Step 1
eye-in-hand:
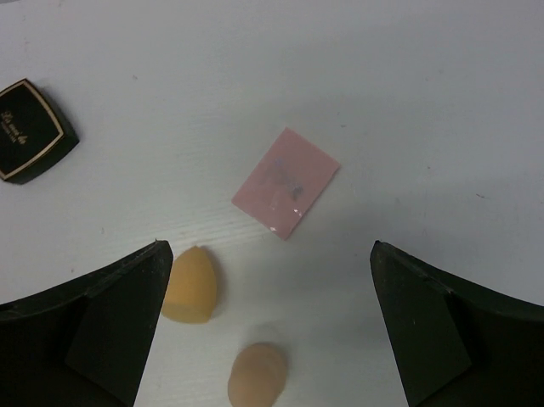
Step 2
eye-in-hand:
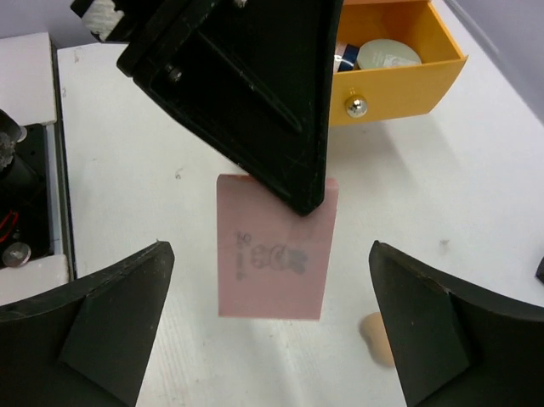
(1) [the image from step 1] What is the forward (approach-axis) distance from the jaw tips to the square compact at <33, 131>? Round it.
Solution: Only counting the approach direction, the square compact at <33, 131> is forward of the fingertip plane by 13 centimetres.
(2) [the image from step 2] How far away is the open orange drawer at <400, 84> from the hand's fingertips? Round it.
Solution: The distance separating the open orange drawer at <400, 84> from the fingertips is 26 centimetres.
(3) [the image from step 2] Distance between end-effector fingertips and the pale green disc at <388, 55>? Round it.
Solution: The distance separating the pale green disc at <388, 55> from the fingertips is 33 centimetres.
